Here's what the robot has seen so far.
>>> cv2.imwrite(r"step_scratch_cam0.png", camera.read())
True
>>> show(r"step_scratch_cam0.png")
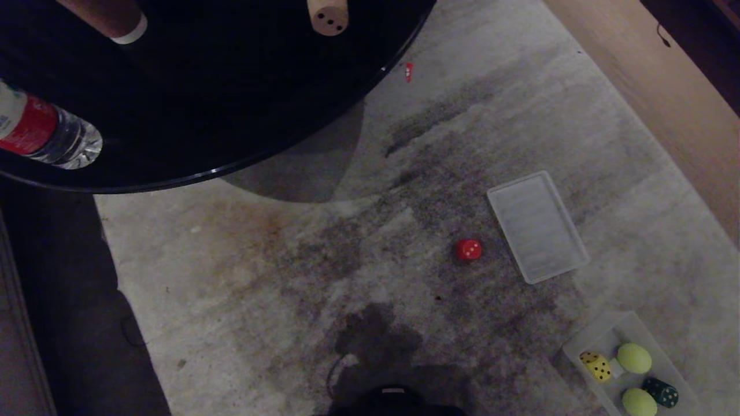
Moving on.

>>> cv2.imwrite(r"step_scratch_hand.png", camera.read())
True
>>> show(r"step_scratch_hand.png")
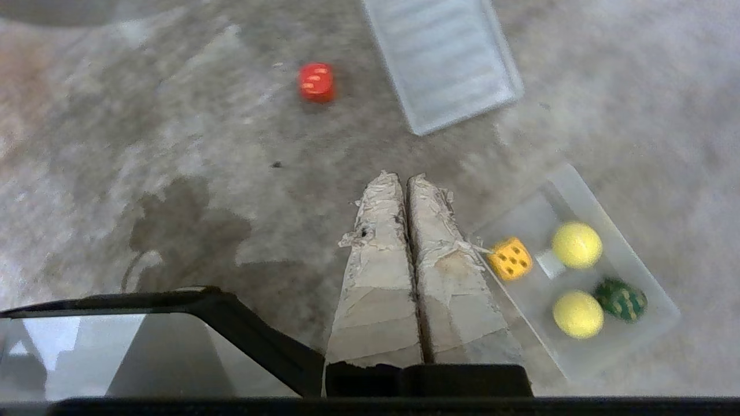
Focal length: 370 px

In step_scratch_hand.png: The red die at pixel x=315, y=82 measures 0.053 metres across.
